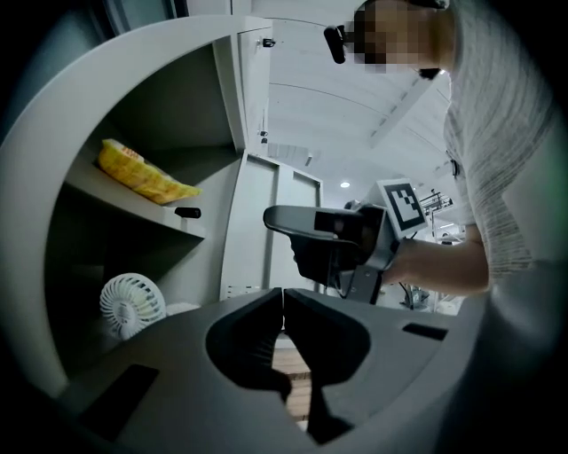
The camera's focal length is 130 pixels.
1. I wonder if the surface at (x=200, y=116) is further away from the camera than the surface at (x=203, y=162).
No.
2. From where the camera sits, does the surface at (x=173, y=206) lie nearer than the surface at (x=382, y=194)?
No.
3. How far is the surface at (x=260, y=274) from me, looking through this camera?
28.2 centimeters.
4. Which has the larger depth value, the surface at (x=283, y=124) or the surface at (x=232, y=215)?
The surface at (x=283, y=124).
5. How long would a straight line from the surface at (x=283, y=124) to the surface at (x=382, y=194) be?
207.1 centimeters.
